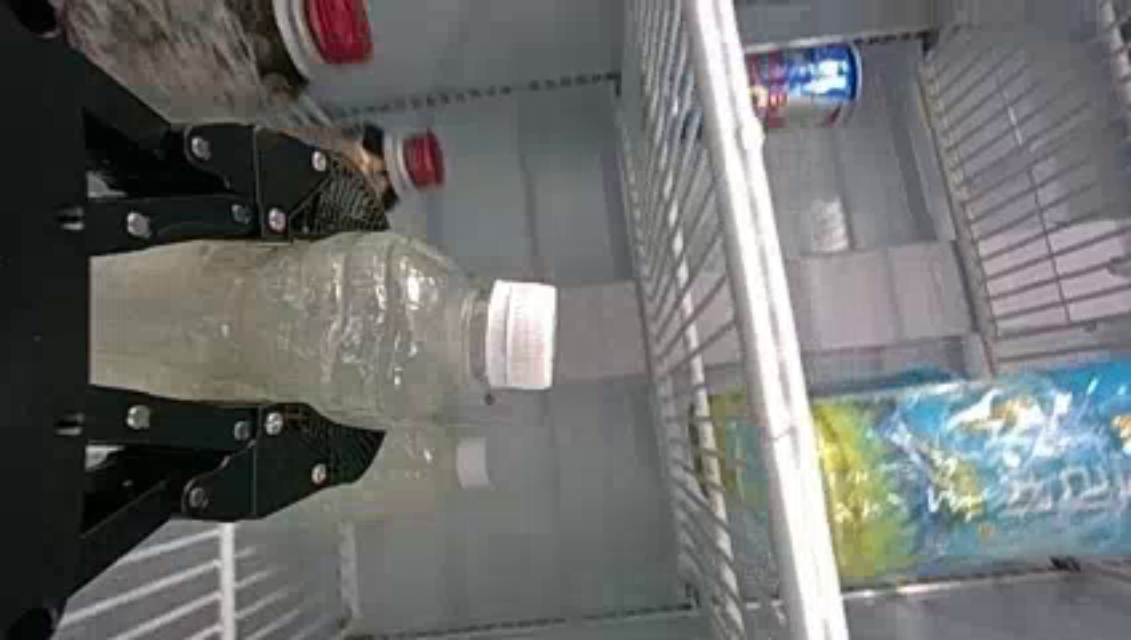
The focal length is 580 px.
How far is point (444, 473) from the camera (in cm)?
35.8
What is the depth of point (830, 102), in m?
0.371
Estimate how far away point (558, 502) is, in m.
0.508
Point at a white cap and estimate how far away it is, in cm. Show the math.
Position in the image: (524, 300)
Opposite edges: (517, 386), (524, 283)
Span in pixels = √((524 − 517)² + (386 − 283)²) = 103 px
Physical span ≈ 2.8 cm
Depth = focal length × physical span ÷ span in pixels = 580 × 2.8 ÷ 103 = 15.8 cm
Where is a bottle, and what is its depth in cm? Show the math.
Position in the image: (342, 324)
Opposite edges: (324, 241), (324, 414)
Span in pixels = 414 − 241 = 173 px
Physical span ≈ 4.4 cm
Depth = focal length × physical span ÷ span in pixels = 580 × 4.4 ÷ 173 = 14.8 cm
